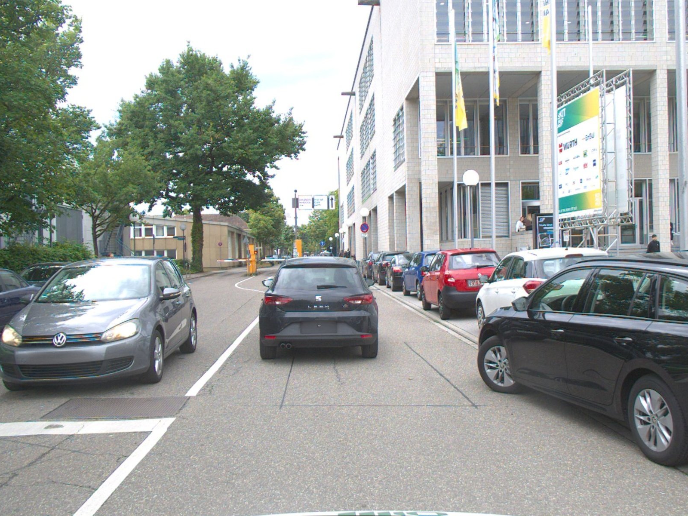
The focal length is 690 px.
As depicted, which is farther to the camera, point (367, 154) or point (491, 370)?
point (367, 154)

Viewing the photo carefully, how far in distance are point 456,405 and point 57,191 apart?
778 inches

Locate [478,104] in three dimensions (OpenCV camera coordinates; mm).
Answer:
(7187, -7799, 36823)

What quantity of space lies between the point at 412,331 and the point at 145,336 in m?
6.36

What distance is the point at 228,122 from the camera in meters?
57.2

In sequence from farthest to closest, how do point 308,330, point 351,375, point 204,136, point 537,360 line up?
point 204,136 > point 308,330 > point 351,375 > point 537,360

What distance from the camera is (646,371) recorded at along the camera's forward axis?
5433 millimetres

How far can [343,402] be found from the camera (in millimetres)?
6992

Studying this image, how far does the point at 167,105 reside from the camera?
55550 mm

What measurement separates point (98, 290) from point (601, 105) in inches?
500

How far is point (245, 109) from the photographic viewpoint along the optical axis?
5502 cm

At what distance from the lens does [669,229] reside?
3711 centimetres

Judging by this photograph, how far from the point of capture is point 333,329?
9189 mm

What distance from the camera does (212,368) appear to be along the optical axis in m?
9.00

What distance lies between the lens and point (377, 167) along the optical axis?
52705mm

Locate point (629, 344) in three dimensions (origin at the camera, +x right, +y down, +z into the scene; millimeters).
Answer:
(2261, 653, 5458)

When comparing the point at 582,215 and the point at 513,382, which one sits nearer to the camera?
the point at 513,382

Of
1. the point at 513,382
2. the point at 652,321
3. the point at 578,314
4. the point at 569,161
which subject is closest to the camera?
the point at 652,321

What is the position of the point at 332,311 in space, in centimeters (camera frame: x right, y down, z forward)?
(-15, 68, 917)

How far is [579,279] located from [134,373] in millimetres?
4901

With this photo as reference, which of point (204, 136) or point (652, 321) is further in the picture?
point (204, 136)

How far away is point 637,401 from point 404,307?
13.7m

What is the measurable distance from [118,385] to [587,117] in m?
14.2
